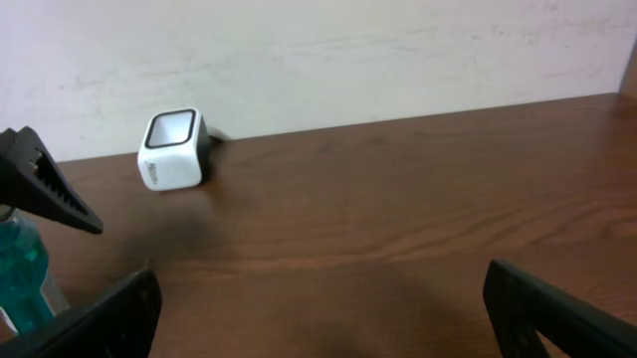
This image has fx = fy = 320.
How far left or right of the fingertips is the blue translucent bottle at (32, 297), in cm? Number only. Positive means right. -19.2
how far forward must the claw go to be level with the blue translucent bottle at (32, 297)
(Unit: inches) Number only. 3.5
